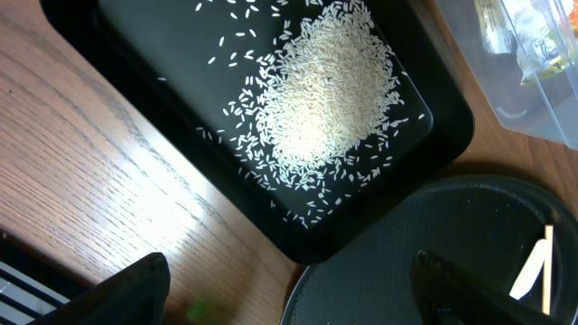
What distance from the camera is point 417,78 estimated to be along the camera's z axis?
0.830 feet

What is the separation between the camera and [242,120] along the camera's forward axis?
0.807 ft

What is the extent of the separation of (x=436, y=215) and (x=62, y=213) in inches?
13.70

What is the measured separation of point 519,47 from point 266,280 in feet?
0.980

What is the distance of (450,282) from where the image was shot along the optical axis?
74 millimetres

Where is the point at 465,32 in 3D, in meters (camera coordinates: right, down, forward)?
(0.146, -0.111, 0.247)

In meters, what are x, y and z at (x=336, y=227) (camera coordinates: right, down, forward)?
(0.041, 0.060, 0.278)

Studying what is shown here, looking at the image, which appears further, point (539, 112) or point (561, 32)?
point (539, 112)

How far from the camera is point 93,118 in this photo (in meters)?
0.229

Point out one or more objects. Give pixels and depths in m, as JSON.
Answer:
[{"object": "black tray", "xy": [449, 126], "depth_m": 0.260}, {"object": "rice", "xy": [326, 99], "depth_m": 0.251}]

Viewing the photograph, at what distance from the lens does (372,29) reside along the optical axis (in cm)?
24.0

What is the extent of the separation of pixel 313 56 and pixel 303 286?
0.736ft

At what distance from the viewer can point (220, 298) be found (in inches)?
11.72

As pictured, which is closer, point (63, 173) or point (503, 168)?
point (63, 173)

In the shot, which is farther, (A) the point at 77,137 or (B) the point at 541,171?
(B) the point at 541,171

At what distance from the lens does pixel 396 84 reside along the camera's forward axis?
0.839 feet

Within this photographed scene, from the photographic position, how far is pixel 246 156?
0.837ft

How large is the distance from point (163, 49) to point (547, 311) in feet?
1.646
